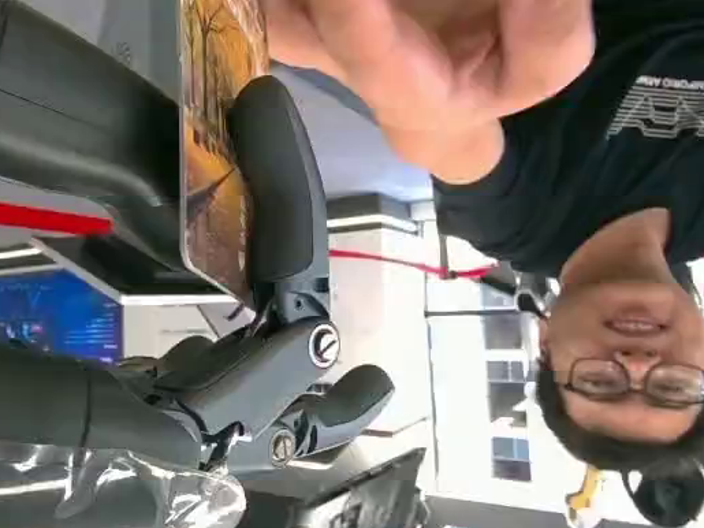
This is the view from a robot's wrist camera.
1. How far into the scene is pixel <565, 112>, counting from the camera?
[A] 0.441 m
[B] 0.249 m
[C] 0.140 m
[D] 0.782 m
[D] 0.782 m
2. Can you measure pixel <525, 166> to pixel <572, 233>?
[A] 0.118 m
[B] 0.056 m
[A] 0.118 m
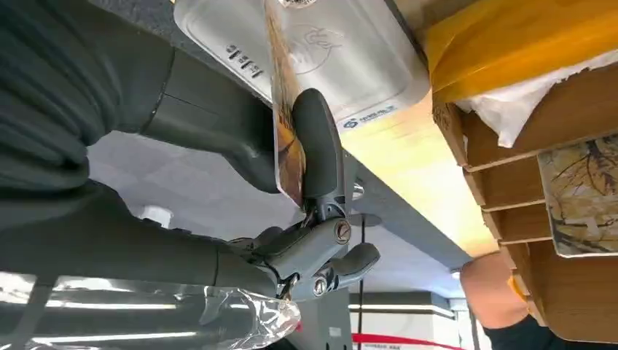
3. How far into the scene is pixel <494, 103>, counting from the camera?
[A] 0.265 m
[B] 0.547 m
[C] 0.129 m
[C] 0.129 m
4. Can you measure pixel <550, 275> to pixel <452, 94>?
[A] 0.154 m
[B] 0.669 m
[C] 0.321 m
[A] 0.154 m
